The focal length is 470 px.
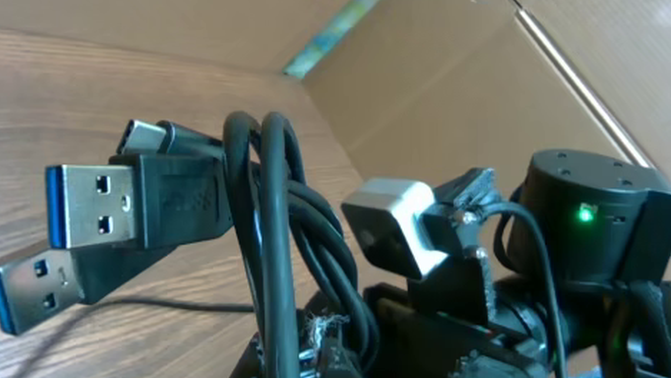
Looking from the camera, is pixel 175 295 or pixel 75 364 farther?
pixel 175 295

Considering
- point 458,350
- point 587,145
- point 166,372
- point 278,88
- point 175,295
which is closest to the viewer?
point 458,350

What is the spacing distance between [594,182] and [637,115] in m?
0.66

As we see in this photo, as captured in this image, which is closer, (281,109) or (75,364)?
(75,364)

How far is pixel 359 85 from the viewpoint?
101.6cm

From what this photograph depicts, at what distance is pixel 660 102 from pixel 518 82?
8.35 inches

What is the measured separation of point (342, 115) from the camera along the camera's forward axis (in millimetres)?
1047

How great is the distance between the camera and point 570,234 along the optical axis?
0.750ft

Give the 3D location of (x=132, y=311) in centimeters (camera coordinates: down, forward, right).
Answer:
(12.8, 47.3, -21.4)

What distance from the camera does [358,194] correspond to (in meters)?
0.21

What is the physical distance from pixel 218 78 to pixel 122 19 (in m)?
0.21

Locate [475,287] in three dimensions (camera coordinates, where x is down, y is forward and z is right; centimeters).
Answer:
(4.1, 20.0, 5.9)

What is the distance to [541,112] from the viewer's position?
0.84m

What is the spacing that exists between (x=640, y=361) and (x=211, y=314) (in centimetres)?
43.7

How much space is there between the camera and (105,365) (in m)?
0.42

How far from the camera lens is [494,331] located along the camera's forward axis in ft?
0.64

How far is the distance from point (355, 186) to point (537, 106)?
373mm

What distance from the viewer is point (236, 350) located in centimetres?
54.3

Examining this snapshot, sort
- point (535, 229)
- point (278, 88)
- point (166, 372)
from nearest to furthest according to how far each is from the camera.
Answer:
1. point (535, 229)
2. point (166, 372)
3. point (278, 88)

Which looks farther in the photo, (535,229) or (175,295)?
(175,295)

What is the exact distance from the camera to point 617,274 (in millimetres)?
236

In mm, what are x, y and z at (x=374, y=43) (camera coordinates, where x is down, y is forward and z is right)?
(-306, 989, 79)

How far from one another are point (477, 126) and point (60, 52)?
70.3 centimetres
